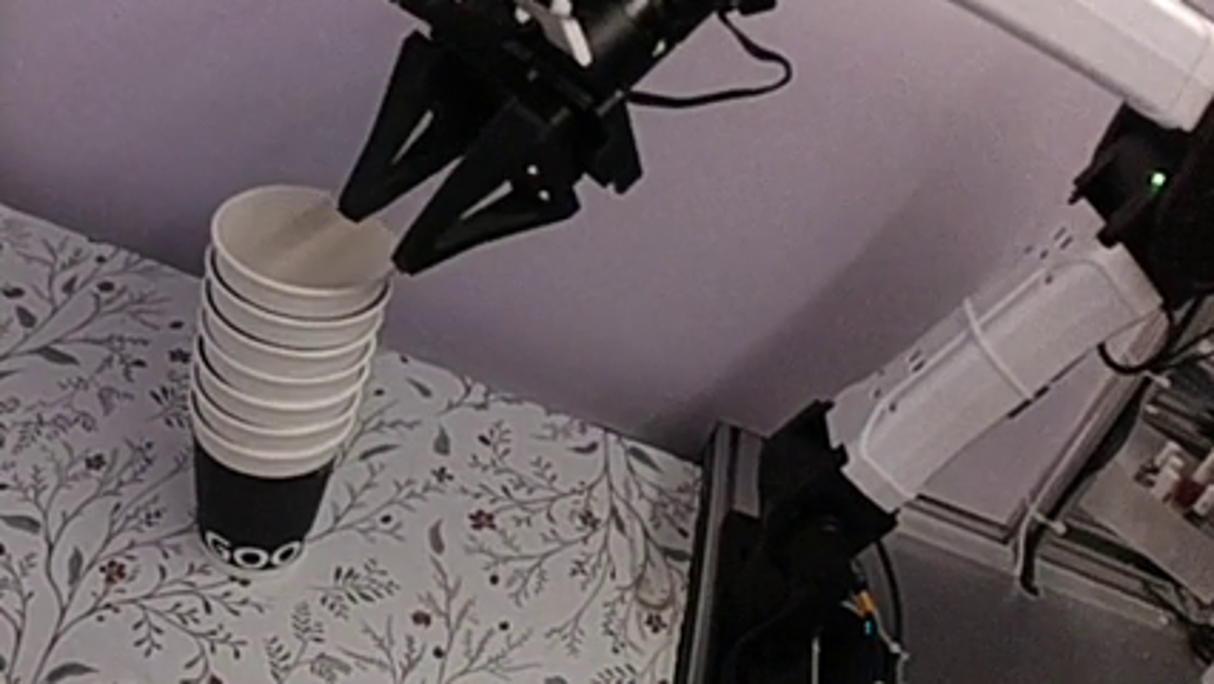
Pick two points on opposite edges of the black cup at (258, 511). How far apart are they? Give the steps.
Real size ~ 6.5 cm
Edge pixels: (197, 502), (316, 520)
Apparent size = sqrt((316 - 197)**2 + (520 - 502)**2) = 120 px
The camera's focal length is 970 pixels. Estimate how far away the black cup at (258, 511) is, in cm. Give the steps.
Distance from the camera = focal length * real size / apparent size = 970 * 6.5 / 120 = 52.5 cm
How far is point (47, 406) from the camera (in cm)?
59.8
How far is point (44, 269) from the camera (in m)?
0.714
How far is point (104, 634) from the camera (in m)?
0.475
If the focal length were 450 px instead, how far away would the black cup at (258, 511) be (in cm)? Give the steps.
Distance from the camera = focal length * real size / apparent size = 450 * 6.5 / 120 = 24.4 cm
